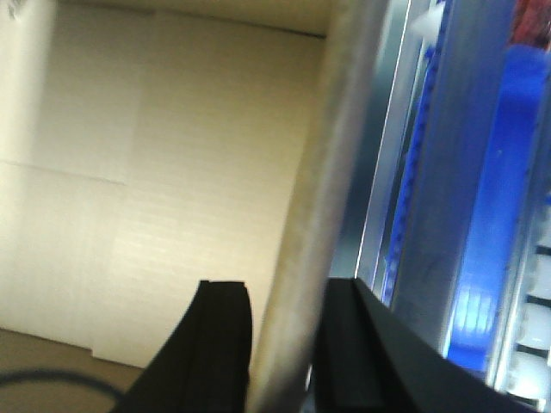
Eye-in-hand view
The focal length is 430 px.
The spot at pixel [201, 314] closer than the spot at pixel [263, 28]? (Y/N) Y
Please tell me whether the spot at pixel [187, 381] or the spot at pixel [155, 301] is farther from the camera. the spot at pixel [155, 301]
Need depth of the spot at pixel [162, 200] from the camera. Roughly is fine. approx. 13 in
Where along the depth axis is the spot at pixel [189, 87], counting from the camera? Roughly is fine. approx. 13 in
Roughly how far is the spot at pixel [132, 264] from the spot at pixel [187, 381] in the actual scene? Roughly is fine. approx. 10 in
